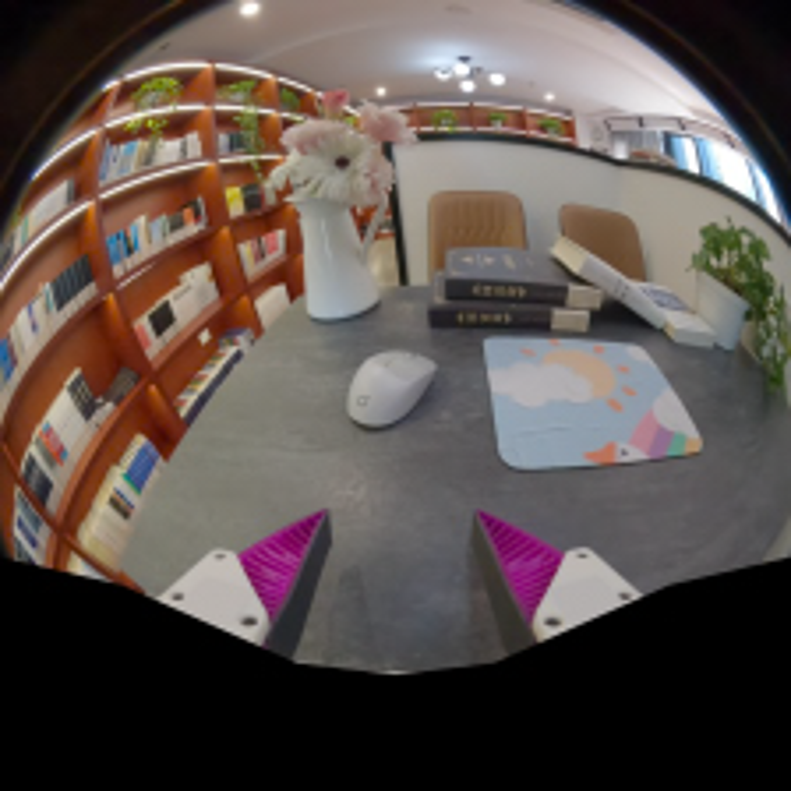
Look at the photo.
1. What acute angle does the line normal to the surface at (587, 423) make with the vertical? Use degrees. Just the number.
0
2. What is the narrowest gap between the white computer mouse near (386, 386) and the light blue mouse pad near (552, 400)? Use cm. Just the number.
5.9
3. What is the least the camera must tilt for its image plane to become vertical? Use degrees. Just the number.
40
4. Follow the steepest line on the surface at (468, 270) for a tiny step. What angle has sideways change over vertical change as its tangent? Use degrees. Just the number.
87
